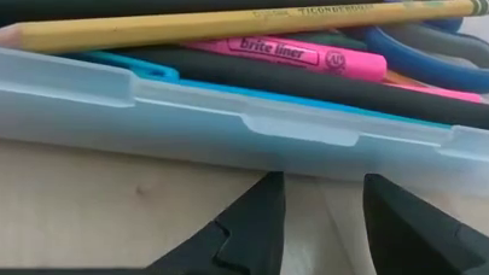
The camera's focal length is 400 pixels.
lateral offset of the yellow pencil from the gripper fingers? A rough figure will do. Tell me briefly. For the yellow pencil: 6 cm left.
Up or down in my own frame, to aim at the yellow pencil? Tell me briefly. Up, as the camera sees it.
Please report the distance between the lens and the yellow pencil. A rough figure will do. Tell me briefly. Looks like 9 cm.
